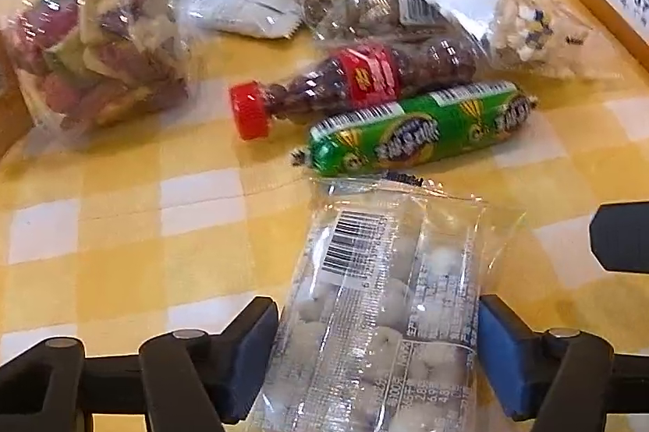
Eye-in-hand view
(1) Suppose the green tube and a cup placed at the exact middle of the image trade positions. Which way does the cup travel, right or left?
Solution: right
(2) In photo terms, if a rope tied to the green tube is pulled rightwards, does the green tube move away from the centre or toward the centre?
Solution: away from the centre
